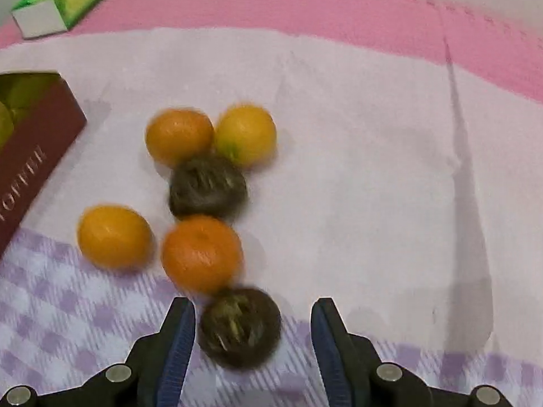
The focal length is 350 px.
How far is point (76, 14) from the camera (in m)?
0.365
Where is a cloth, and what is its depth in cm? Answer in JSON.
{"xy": [492, 209], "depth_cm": 17.8}
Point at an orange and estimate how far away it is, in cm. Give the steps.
Position in the image: (202, 252)
Edges: (174, 227), (230, 283)
Size in the image = √((230 − 174)² + (283 − 227)²) = 79 px
True size ≈ 3.7 cm
Distance from the camera = focal length × true size / size in the image = 350 × 3.7 / 79 = 16.4 cm
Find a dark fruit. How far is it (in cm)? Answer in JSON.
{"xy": [240, 325], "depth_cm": 14.1}
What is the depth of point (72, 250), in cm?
19.1
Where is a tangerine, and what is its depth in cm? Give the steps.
Position in the image: (177, 135)
Edges: (147, 149), (209, 119)
Size in the image = √((209 − 147)² + (149 − 119)²) = 69 px
True size ≈ 4.0 cm
Distance from the camera = focal length × true size / size in the image = 350 × 4.0 / 69 = 20.3 cm
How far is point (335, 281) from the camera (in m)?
0.170
